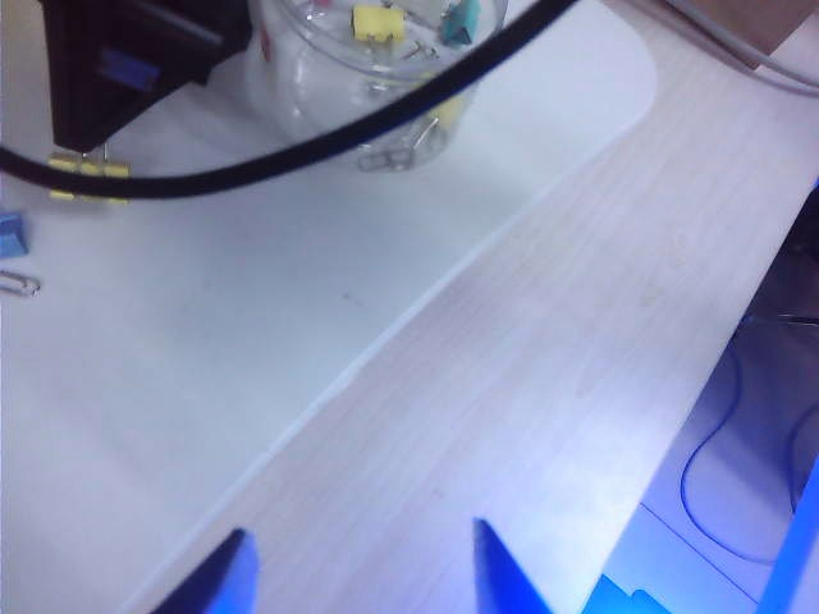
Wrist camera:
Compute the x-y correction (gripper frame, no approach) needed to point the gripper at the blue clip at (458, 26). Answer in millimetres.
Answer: It's 27 millimeters to the right and 61 millimeters up in the gripper's frame.
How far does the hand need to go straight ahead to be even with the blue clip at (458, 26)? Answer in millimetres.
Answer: Around 273 millimeters to go.
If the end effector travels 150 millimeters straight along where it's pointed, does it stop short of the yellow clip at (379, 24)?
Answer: yes
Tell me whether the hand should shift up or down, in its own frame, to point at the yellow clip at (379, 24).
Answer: Go up.
